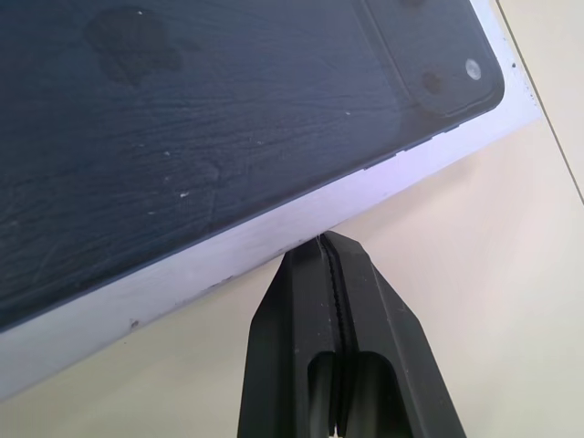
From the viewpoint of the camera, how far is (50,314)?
2.49 inches

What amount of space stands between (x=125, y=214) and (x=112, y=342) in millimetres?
24

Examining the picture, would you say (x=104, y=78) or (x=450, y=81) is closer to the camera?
(x=104, y=78)

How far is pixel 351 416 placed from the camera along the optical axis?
0.215 feet

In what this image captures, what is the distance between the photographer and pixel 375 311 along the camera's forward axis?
0.067 meters

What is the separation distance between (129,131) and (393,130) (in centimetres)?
7.0

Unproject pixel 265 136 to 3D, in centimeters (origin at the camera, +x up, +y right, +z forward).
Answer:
(2.0, -0.5, 8.6)

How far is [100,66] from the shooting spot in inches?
2.82

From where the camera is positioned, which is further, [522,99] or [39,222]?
[522,99]

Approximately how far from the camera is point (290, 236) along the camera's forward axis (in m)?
0.082

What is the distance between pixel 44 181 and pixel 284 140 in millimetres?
51

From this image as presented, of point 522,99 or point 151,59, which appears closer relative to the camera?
point 151,59

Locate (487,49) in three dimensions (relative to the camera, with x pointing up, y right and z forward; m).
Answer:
(0.060, 0.072, 0.127)

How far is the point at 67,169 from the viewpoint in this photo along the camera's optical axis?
0.068 meters

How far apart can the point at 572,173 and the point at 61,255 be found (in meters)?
0.272

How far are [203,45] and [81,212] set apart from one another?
46 mm

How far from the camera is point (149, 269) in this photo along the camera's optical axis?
0.070 m

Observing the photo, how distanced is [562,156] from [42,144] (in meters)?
0.268

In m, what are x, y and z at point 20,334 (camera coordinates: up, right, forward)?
(-0.020, -0.046, 0.062)

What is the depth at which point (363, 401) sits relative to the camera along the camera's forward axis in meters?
0.063

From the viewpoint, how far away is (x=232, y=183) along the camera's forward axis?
0.263 feet
